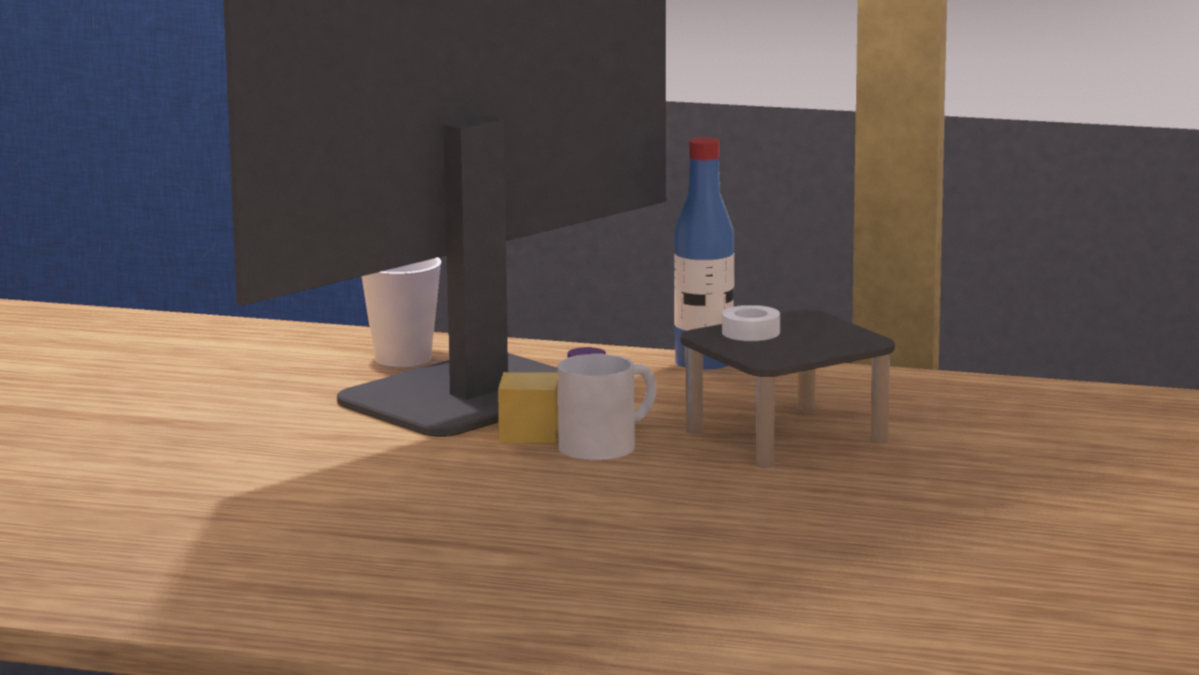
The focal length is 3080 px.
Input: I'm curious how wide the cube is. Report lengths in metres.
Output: 0.06 m.
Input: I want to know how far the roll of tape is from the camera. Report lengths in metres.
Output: 2.88 m.
